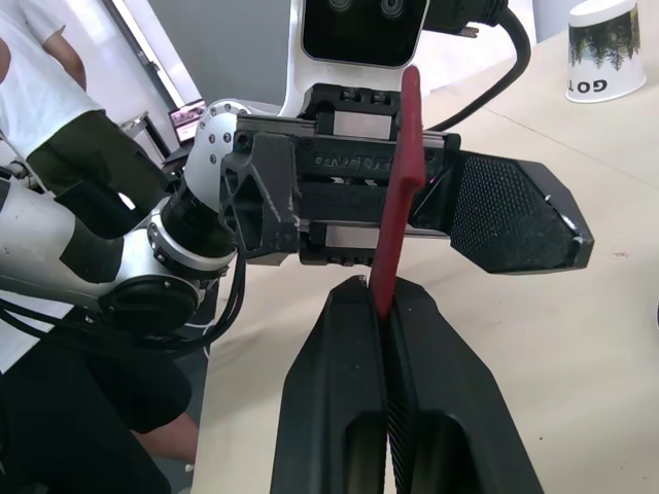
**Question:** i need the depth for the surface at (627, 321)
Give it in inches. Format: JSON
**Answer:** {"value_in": 9.3}

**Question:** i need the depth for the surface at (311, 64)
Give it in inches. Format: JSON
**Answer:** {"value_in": 5.3}

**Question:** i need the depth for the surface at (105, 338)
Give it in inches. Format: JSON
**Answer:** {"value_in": 11.8}

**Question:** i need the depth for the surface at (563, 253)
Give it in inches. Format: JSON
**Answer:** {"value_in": 3.1}

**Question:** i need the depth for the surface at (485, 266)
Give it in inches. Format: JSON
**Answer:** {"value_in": 4.3}

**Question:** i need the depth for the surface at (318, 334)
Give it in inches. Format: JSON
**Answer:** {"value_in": 2.8}

